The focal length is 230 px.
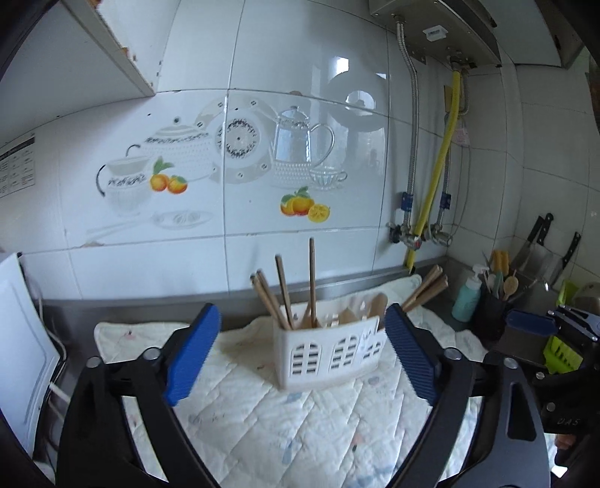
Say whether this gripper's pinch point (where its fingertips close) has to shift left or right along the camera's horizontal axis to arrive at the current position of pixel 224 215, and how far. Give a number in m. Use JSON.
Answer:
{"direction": "left", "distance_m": 0.130}

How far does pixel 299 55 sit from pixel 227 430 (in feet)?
2.032

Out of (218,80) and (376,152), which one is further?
(376,152)

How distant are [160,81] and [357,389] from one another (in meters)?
0.606

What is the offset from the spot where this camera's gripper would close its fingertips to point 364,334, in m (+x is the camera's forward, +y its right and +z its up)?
(0.187, 0.092, -0.101)

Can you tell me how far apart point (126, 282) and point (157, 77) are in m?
0.358

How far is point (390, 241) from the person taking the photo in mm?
528

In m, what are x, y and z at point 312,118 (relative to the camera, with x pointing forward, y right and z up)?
(0.369, 0.018, 0.220)

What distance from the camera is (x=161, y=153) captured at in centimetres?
29.4

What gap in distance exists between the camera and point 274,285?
0.446 metres

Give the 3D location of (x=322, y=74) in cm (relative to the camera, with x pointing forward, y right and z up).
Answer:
(34.4, 3.7, 31.0)

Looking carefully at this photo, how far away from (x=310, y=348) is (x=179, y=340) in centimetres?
24.8

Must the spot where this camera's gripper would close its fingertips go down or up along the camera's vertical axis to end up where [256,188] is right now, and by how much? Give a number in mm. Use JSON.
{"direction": "up", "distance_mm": 126}

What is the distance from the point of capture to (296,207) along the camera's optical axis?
1.353ft

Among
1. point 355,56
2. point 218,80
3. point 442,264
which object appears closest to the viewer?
point 218,80

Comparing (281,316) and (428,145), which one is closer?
(281,316)

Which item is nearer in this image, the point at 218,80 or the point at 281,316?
the point at 281,316

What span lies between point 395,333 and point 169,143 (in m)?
0.376

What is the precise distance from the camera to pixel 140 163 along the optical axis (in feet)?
0.931

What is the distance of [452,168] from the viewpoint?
548 millimetres

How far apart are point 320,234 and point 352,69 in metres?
0.349

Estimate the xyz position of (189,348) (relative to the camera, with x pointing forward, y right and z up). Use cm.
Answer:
(8.1, -4.7, -4.4)

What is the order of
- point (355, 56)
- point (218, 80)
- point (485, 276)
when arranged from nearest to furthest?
point (218, 80) → point (355, 56) → point (485, 276)

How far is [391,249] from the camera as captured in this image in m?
0.539

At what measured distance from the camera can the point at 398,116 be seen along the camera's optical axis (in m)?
0.430

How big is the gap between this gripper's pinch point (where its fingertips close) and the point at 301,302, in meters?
0.333

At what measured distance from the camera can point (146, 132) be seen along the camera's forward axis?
27.2 centimetres
